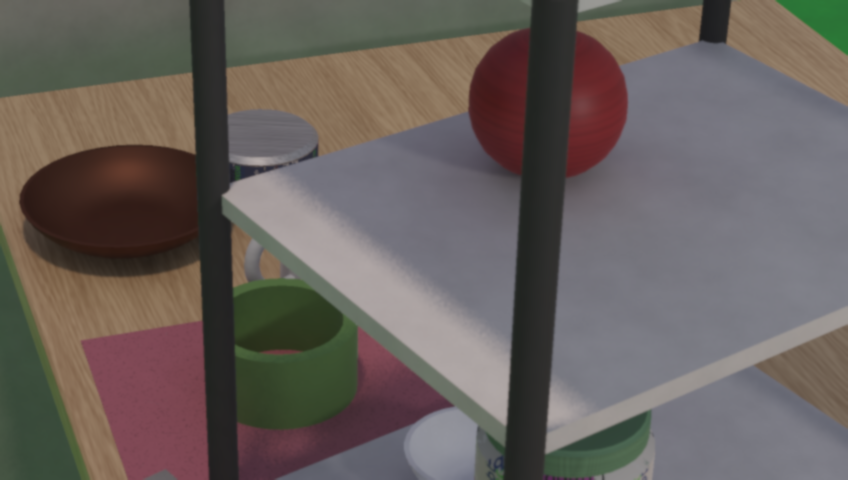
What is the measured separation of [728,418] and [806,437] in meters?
0.05

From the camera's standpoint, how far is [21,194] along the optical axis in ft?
4.21

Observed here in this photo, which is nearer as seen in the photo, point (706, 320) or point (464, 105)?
point (706, 320)

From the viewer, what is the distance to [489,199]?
0.93 meters

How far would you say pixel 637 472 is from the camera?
841 millimetres

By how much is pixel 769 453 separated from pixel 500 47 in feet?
1.03

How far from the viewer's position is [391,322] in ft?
2.72

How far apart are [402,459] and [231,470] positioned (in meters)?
0.11

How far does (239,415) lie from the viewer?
1107mm

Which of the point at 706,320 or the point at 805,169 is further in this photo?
the point at 805,169

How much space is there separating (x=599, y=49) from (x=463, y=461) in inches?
10.55

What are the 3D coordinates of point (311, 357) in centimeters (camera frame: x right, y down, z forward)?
(-6.6, 6.9, 108.7)

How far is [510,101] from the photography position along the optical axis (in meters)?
0.91

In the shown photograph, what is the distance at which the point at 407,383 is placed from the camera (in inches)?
45.28

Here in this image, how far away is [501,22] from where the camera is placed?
1692 millimetres

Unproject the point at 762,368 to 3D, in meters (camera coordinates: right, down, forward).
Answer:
(0.214, 0.081, 1.176)
